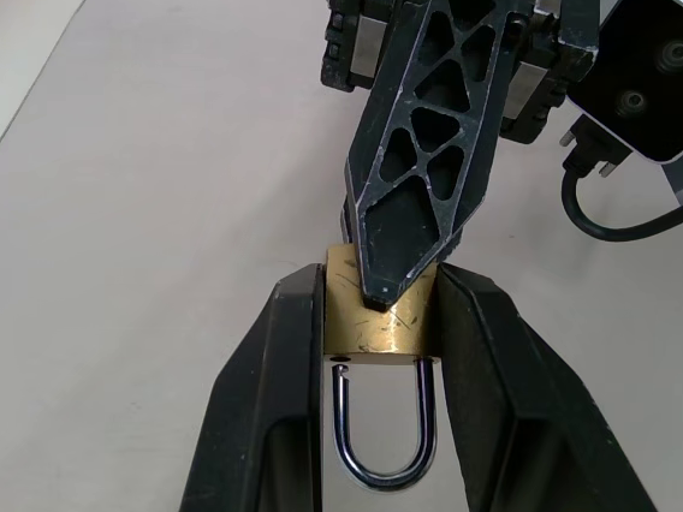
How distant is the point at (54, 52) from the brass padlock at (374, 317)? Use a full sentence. A straight line from the brass padlock at (374, 317) to the point at (54, 52) would be 0.345 m long.
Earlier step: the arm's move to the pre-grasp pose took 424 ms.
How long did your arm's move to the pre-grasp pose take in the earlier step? The move to the pre-grasp pose took 424 ms.
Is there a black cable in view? Yes, there is.
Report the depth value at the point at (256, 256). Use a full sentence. The picture puts the point at (256, 256) at a depth of 0.229 m.
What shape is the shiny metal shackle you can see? The shackle is U-shaped.
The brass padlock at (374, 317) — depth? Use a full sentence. The brass padlock at (374, 317) is at a depth of 0.086 m.
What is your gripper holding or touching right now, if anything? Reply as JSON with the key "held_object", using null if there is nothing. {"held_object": "padlock"}
